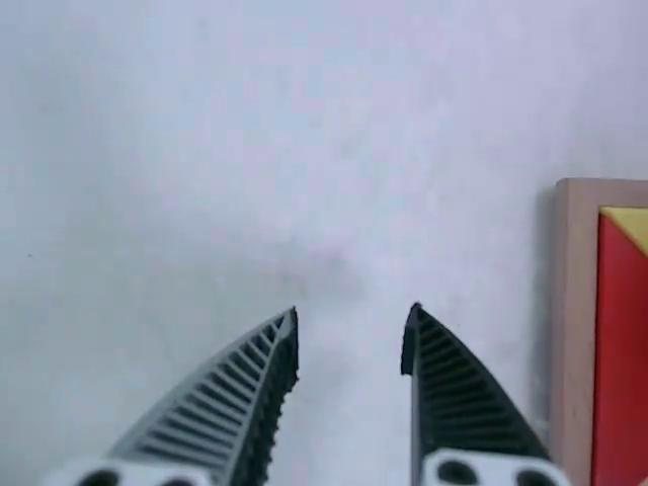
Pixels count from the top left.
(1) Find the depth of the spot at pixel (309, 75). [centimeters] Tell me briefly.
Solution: Estimated at 15.5 cm.
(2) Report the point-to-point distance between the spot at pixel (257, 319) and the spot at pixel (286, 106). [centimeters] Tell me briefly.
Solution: Around 7.3 cm.
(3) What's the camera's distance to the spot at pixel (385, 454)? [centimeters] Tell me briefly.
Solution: 15.2 cm from the camera.
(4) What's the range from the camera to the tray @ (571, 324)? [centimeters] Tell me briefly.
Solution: Close to 14.1 cm.
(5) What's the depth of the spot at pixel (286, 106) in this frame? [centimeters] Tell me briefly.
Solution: Approximately 15.6 cm.
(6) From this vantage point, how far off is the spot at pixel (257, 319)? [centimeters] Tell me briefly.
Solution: 15.6 cm.
